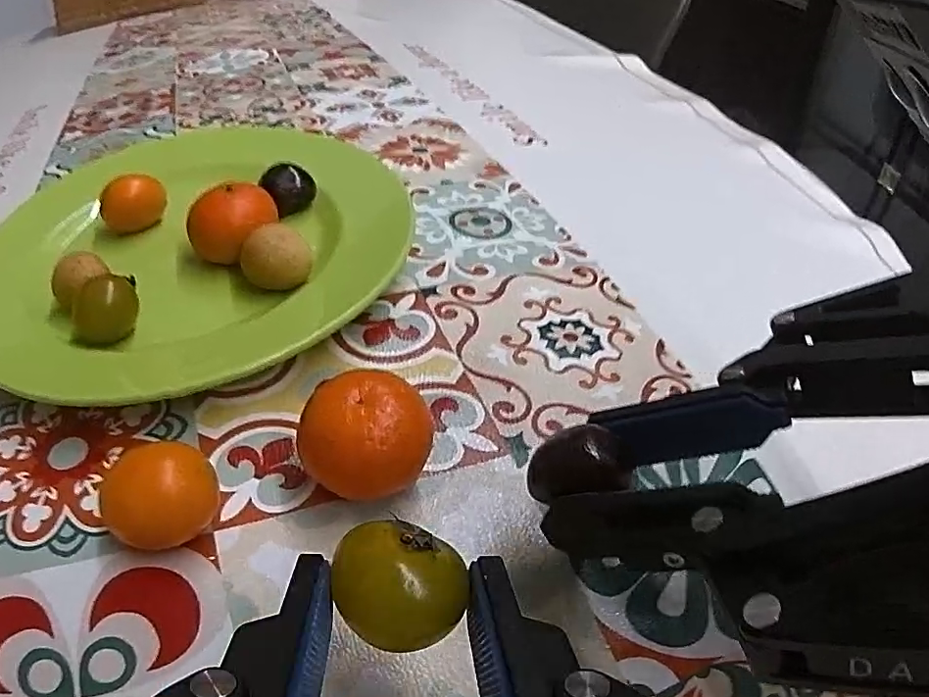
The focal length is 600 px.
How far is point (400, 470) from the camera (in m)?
0.170
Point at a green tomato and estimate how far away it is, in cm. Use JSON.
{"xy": [402, 585], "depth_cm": 11.2}
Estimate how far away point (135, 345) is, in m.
0.223
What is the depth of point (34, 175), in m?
0.344
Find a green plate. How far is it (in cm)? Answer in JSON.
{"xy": [15, 333], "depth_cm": 21.3}
